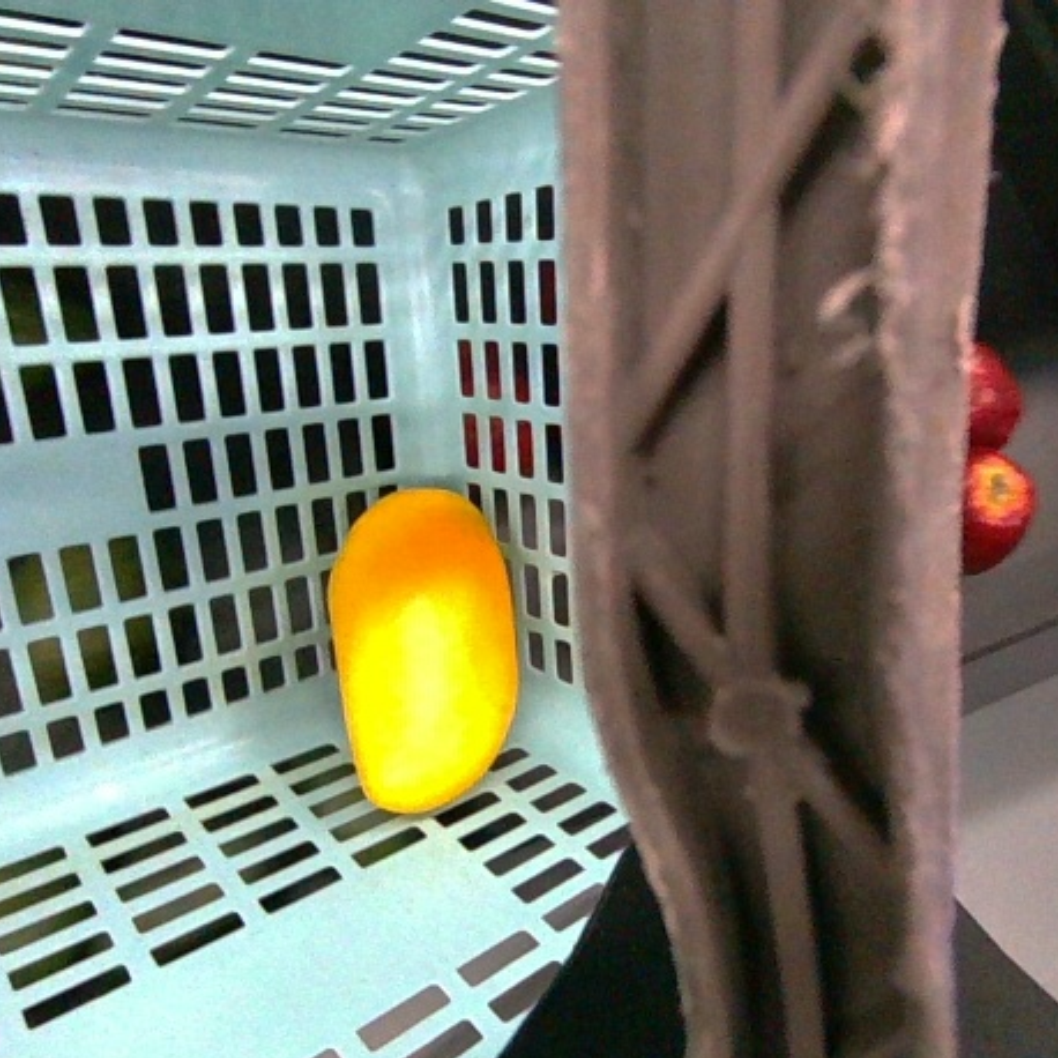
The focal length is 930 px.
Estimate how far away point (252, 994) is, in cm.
24.0
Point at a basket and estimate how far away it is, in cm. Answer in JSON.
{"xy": [142, 347], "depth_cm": 27.8}
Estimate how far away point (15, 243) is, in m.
0.258
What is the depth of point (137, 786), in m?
0.299
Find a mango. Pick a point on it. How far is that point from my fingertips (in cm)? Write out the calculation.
Where the fingertips would meet: pixel (738, 734), depth ≈ 10.2 cm
Mango: pixel (421, 654), depth ≈ 29.3 cm
Ahead = object depth − fingertip depth = 29.3 − 10.2 = 19.1 cm
Right of the fingertips ≈ -8.1 cm
Down from the fingertips ≈ 1.0 cm
Distance = √(ahead² + right² + down²) = √(19.1² + (-8.1)² + 1.0²) = 20.8 cm
